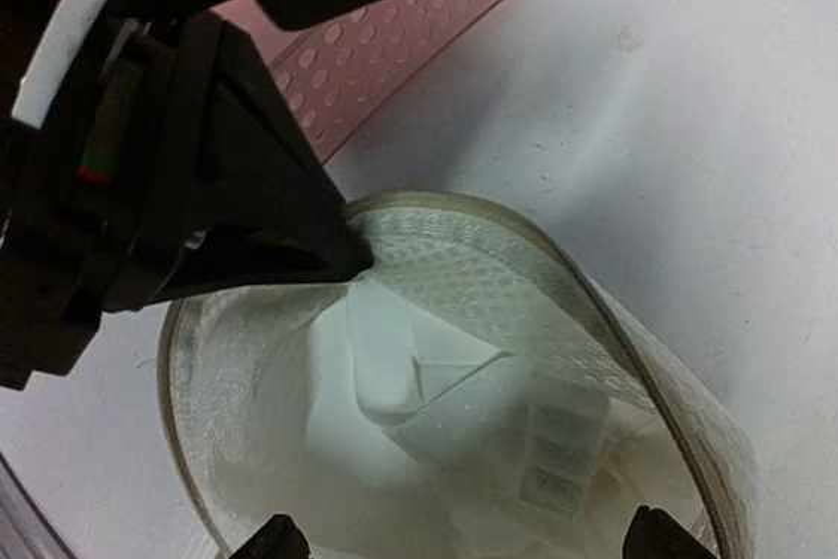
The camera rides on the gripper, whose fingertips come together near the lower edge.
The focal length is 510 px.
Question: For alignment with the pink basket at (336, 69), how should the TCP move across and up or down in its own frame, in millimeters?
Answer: Shift 59 millimeters to the left and 82 millimeters up.

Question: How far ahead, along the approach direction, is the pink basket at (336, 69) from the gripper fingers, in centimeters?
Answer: About 16.9 centimeters along the axis.

